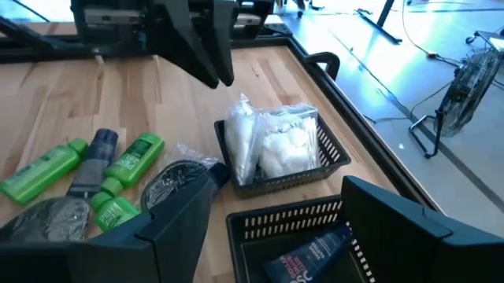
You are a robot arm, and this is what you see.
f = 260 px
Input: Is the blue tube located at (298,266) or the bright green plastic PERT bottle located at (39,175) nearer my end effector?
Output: the blue tube
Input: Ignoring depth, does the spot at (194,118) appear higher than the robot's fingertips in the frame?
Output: yes
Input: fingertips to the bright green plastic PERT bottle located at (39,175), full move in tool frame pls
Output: left: 27.2 cm / down: 8.9 cm / forward: 17.4 cm
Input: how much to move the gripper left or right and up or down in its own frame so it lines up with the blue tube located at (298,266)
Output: right: 3.2 cm / down: 16.1 cm
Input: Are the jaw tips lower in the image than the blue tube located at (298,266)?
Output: no
